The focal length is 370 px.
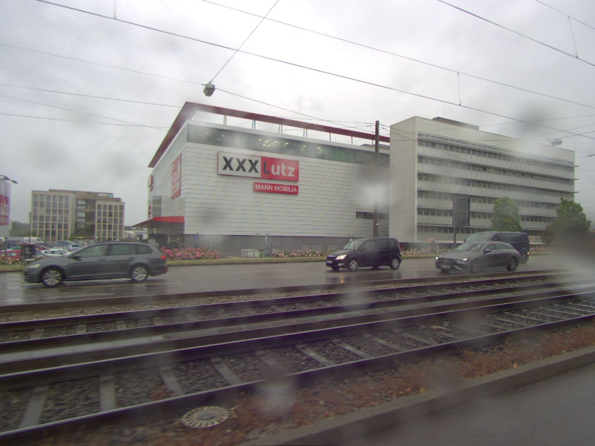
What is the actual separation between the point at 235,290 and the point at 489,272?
11052 millimetres

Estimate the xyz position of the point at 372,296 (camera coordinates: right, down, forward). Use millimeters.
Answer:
(2108, 1978, 10337)

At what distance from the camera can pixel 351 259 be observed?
17528mm

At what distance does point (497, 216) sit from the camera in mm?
46606

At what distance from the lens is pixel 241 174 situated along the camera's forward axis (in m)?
75.2

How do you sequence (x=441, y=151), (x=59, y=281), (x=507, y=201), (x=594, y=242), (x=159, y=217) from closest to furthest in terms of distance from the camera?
(x=59, y=281) < (x=594, y=242) < (x=507, y=201) < (x=159, y=217) < (x=441, y=151)

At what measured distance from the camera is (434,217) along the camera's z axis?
7707 centimetres

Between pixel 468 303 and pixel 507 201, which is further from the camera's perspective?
pixel 507 201

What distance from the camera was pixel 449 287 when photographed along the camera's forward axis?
1201 centimetres

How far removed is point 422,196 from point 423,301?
70.5 meters

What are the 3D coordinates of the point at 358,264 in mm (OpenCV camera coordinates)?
(2944, 1913, 17608)

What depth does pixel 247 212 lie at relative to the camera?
75.6m

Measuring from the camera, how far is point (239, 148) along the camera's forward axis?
2960 inches

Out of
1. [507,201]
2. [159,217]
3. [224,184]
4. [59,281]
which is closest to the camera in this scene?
[59,281]

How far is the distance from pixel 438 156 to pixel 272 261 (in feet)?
207

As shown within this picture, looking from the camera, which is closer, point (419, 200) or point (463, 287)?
point (463, 287)

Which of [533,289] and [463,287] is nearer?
[533,289]

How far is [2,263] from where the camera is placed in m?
23.0

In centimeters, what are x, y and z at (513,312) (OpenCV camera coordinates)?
(490, 196, 836)

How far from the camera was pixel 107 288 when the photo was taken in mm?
12463

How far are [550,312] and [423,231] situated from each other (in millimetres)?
70374

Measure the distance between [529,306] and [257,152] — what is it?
71.5 metres

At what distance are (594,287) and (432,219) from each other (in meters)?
68.1
